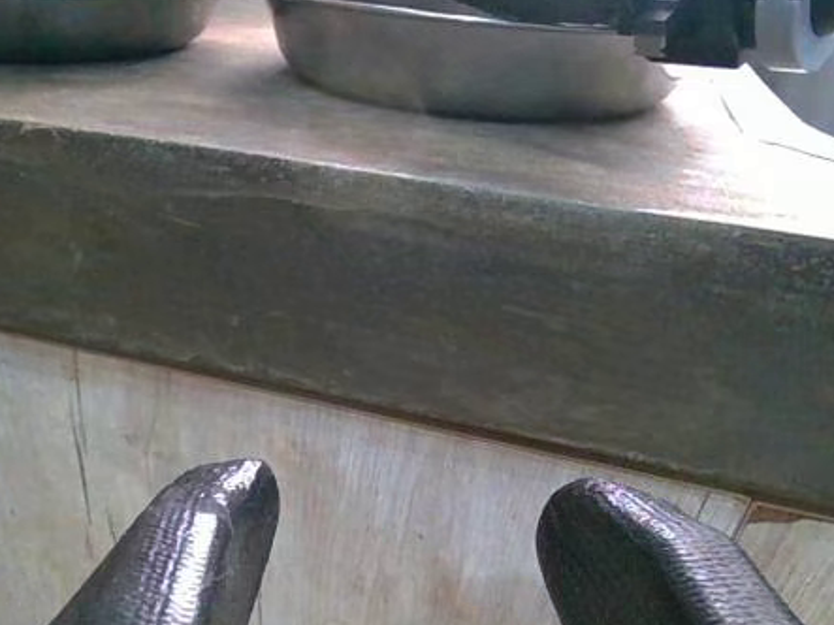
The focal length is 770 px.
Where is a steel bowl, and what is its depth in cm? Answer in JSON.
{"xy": [458, 64], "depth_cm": 24.5}
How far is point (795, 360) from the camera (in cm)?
20.6
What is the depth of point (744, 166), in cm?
24.1
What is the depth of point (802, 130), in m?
0.288
